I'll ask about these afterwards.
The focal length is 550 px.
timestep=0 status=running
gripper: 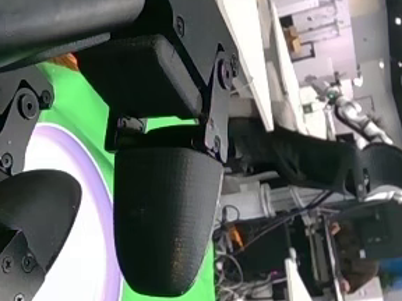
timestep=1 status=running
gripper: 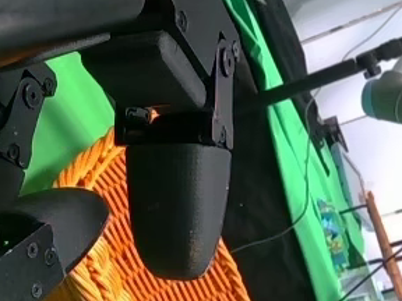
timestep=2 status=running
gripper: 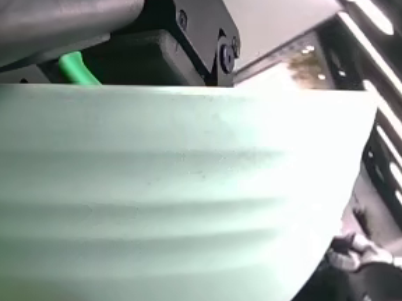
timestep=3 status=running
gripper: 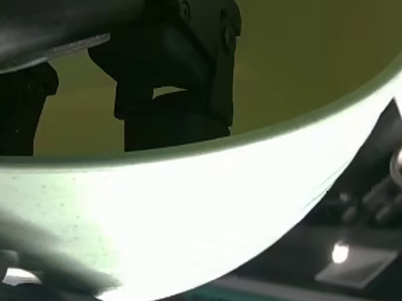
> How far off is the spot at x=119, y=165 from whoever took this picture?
0.10 m or so.
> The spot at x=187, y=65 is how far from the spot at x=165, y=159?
approx 0.03 m
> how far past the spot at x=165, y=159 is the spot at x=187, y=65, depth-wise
Approximately 0.02 m.
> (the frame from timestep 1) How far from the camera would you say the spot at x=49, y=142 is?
It's roughly 0.41 m from the lens.
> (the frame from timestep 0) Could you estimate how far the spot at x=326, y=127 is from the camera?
Somewhere near 3.02 m.
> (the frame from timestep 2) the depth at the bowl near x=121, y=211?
The depth is 0.10 m.
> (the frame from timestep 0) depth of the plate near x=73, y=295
0.47 m, roughly.
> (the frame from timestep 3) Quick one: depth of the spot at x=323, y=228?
4.89 m or so.
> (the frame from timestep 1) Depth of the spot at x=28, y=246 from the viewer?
0.11 m, roughly.
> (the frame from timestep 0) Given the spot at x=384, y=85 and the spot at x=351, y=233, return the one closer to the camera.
The spot at x=351, y=233 is nearer.
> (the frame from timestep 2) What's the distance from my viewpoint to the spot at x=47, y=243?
Its depth is about 0.09 m.
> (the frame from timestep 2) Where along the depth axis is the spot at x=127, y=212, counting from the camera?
The spot at x=127, y=212 sits about 0.10 m away.
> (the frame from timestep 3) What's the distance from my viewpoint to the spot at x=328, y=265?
It's roughly 4.43 m from the lens.
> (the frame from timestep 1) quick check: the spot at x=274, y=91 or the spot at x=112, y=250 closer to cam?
Going with the spot at x=112, y=250.
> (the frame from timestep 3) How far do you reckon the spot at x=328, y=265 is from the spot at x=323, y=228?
My estimate is 0.52 m.
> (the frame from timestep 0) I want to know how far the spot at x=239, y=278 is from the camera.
I'd say 3.30 m.
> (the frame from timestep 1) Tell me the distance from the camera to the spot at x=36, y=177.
That's 0.38 m.
